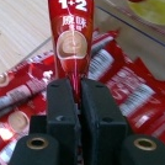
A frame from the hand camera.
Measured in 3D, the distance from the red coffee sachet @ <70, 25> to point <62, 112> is 0.047 m.
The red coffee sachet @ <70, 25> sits 0.112 m from the camera.
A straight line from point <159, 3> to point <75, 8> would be 0.071 m long.
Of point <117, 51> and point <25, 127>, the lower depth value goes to point <25, 127>.
